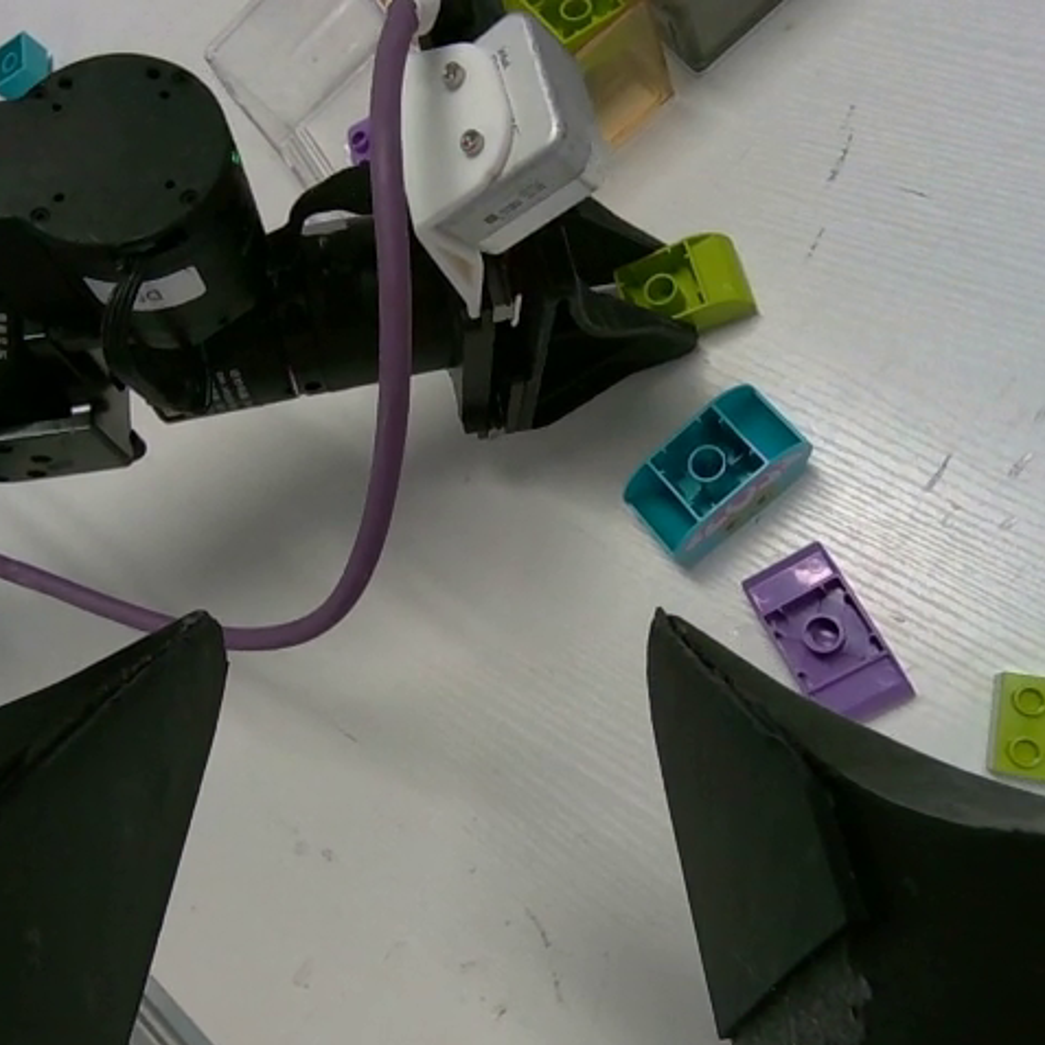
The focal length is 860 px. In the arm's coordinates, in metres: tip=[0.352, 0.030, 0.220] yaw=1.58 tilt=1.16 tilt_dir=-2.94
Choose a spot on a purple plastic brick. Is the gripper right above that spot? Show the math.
Purple plastic brick: at (844, 667)
Spot straight below the gripper: (672, 696)
Gap right in the image ~ 0.063 m
Gap up in the image ~ 0.007 m
Image right, in the arm's axes = (cos(yaw), sin(yaw)) = (cos(1.58), sin(1.58)) = (-0.009, 1.000)
Image up, in the arm's axes = (-sin(yaw), cos(yaw)) = (-1.000, -0.009)
Move = gap right * image right + gap up * image up = 0.063 * (-0.009, 1.000) + 0.007 * (-1.000, -0.009) = (-0.008, 0.063) m
Goal = tip + move = (0.352, 0.030) + (-0.008, 0.063) = (0.344, 0.093) m
Length of the move = sqrt((-0.008)**2 + 0.063**2) = 0.064 m
Lined up (within 0.02 m)? 0.064 >= 0.02, so no
